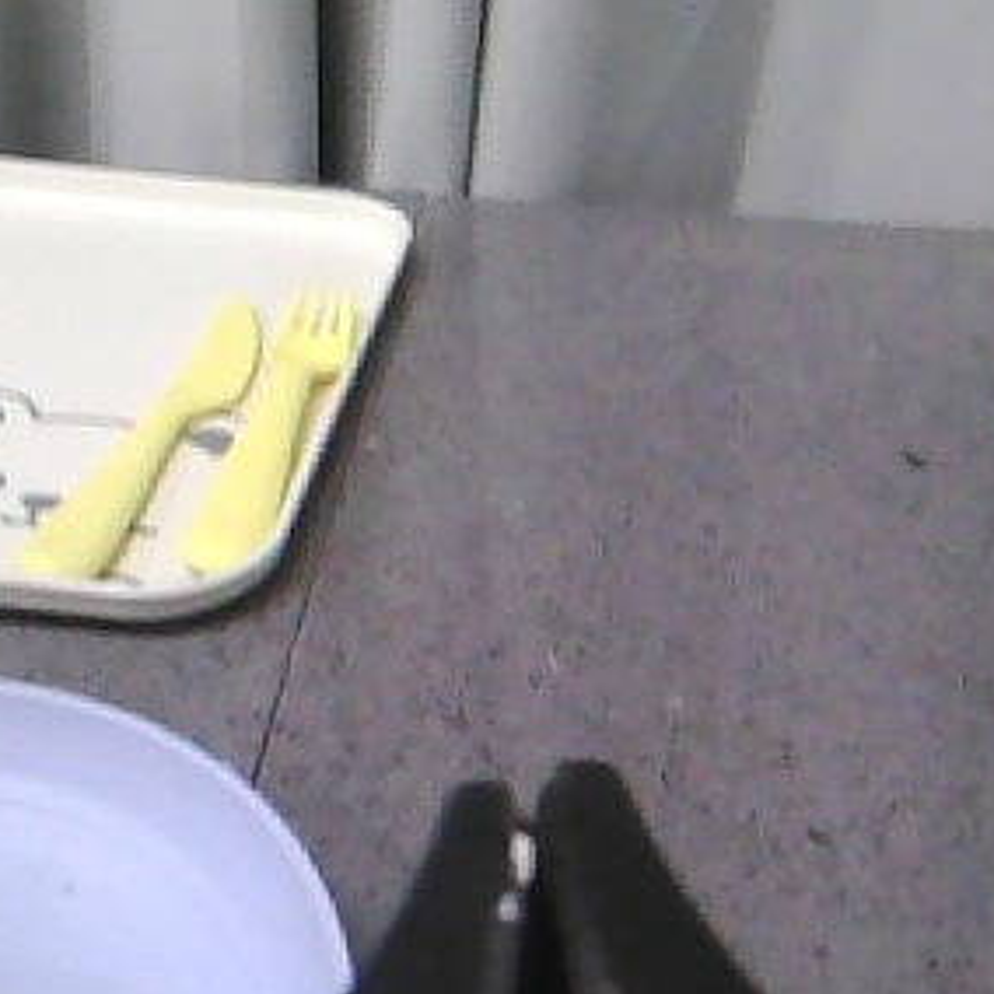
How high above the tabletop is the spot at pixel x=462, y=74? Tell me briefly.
It's 4.5 cm up.
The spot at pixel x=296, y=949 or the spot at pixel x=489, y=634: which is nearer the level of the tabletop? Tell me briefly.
It's the spot at pixel x=489, y=634.
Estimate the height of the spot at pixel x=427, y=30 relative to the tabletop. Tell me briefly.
It's 6.3 cm up.
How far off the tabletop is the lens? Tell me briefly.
The camera is at 26.6 cm.
